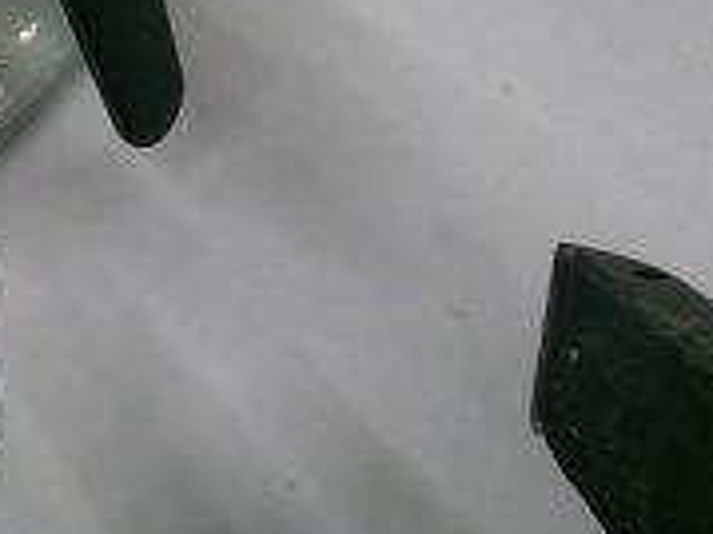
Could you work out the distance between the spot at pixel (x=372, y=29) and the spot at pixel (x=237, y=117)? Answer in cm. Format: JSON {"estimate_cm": 3.6}
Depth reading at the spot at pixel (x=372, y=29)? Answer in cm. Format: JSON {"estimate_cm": 18.1}
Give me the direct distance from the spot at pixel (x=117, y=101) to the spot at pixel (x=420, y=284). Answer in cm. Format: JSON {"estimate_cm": 5.9}
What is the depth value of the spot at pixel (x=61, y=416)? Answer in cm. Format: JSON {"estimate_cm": 13.4}
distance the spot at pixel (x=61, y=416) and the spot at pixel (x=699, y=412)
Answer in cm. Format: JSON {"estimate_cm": 9.3}
